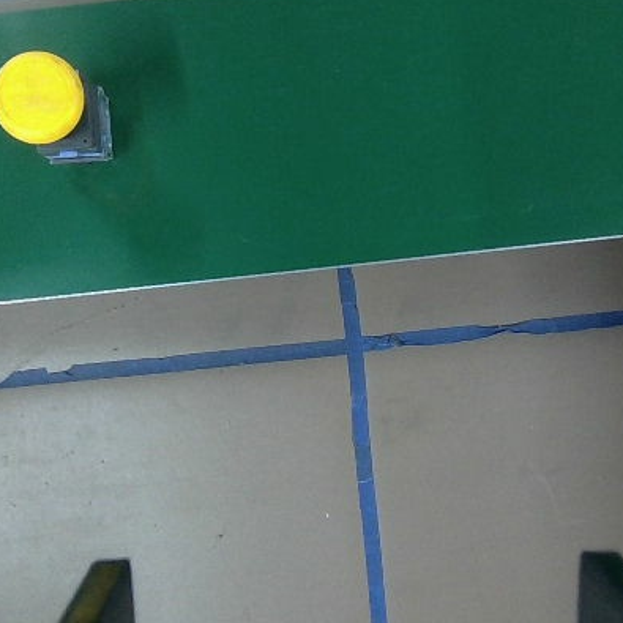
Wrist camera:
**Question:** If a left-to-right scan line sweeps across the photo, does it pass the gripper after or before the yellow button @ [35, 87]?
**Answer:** After

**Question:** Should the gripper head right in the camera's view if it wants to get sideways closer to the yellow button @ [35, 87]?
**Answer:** No

